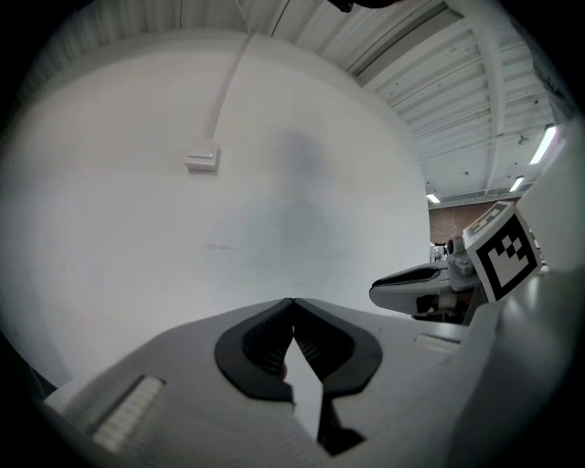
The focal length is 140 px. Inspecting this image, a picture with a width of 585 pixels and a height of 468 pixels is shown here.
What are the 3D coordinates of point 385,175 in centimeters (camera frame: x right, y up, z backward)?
(60.1, 37.0, -74.7)

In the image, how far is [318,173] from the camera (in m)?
0.51

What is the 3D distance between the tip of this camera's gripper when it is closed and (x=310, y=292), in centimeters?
40.4

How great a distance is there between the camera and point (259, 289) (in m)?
0.40

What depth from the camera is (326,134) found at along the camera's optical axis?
55.1 centimetres

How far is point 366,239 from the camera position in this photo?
2.025 feet

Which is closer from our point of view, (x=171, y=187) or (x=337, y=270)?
(x=171, y=187)

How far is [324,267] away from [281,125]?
57.4 centimetres

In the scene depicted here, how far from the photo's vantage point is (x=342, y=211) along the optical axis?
55.5 cm

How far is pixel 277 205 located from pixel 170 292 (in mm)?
416

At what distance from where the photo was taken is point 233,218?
38.1cm

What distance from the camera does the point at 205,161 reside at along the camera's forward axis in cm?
31.3

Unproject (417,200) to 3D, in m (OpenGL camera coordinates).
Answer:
(1.166, 0.297, -0.999)

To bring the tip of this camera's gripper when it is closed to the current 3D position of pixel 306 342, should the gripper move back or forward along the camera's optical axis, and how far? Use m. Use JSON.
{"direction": "back", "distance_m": 0.024}

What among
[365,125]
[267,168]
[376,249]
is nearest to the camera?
[267,168]

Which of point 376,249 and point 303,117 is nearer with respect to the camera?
point 303,117

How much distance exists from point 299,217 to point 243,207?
0.19 metres

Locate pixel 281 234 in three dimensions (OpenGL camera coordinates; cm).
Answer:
(-3.0, -0.6, -44.0)

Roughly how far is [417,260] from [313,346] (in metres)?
1.36

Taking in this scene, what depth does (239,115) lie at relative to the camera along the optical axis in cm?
38.9

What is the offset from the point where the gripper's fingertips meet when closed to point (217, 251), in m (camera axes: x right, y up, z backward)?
(-0.216, -0.001, -0.248)

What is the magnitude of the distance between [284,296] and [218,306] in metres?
0.21

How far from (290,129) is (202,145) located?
339 mm

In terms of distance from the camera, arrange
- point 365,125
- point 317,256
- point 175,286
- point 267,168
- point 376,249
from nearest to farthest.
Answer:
point 175,286
point 267,168
point 317,256
point 376,249
point 365,125

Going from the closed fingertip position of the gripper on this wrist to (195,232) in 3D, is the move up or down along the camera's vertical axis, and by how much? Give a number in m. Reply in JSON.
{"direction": "up", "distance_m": 0.053}

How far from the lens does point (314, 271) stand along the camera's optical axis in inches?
19.12

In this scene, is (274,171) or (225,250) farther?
(274,171)
